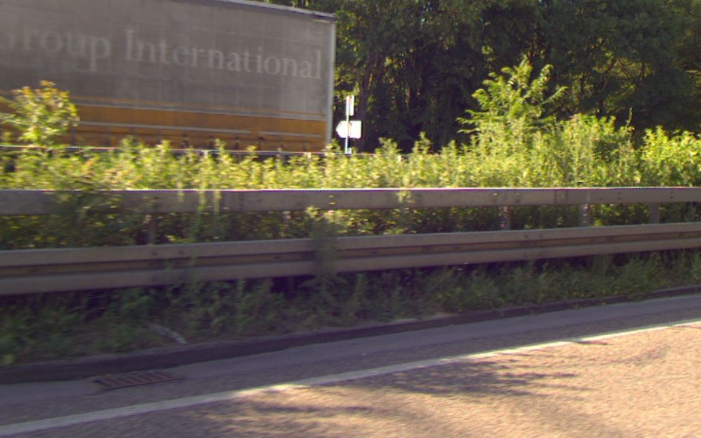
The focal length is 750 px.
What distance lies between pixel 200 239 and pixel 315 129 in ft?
32.0

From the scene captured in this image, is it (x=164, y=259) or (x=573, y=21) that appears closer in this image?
(x=164, y=259)

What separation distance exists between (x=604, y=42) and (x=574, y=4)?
243 cm

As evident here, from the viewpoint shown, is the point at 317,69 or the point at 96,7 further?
the point at 317,69

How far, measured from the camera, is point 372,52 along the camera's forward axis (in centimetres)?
1623

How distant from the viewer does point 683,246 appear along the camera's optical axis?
1035cm

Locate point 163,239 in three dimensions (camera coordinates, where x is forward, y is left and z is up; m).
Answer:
(6.41, 1.61, -0.17)

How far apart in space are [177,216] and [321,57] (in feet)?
31.8

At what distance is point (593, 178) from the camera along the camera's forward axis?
973 centimetres

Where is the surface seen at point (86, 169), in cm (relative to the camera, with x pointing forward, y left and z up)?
(584, 209, 38)

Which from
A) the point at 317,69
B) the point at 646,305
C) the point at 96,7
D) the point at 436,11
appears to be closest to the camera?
the point at 646,305

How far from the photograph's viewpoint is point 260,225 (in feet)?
22.4

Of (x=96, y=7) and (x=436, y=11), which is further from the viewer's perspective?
(x=436, y=11)

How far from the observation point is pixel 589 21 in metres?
37.3

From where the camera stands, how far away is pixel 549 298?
7.86 metres

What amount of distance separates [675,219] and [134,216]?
6657mm

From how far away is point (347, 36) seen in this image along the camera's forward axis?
52.1ft

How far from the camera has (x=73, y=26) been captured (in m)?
12.7

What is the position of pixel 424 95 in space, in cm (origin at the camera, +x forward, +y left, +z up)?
(3876, -382, 617)

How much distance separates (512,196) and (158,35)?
7.96m

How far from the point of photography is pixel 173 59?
1379cm

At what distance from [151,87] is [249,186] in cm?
732

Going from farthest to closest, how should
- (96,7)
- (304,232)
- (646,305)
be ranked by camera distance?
(96,7), (646,305), (304,232)
